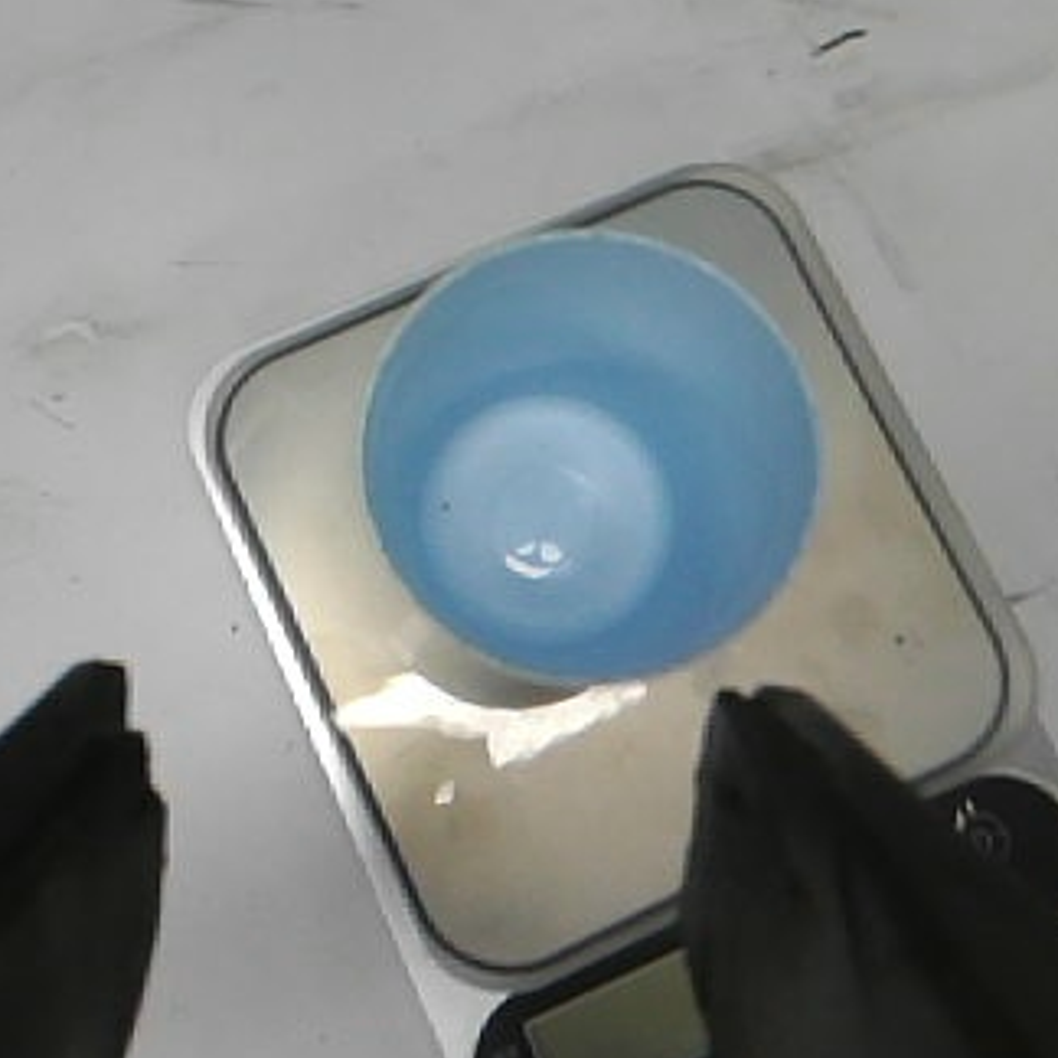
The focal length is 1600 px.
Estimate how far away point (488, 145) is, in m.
0.39
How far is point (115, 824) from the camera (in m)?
0.11
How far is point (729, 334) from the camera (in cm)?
26.7
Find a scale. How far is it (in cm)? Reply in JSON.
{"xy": [514, 814], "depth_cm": 32.5}
